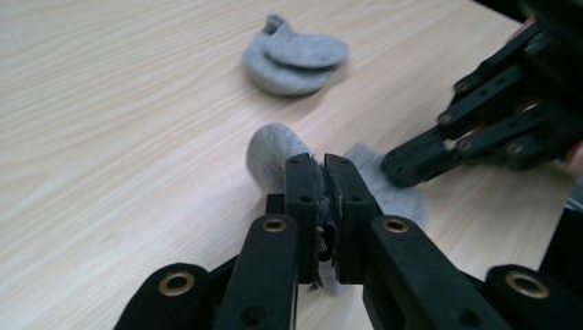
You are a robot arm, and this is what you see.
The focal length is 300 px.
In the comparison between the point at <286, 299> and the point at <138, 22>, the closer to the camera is the point at <286, 299>.
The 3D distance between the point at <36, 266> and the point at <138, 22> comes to 225 millimetres.
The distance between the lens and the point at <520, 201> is 207 millimetres.
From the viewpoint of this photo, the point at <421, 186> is 204 millimetres away.
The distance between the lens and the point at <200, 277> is 60 millimetres.
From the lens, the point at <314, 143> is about 214 millimetres away.
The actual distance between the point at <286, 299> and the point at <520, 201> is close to 224 millimetres.
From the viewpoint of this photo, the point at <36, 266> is 146 millimetres away.
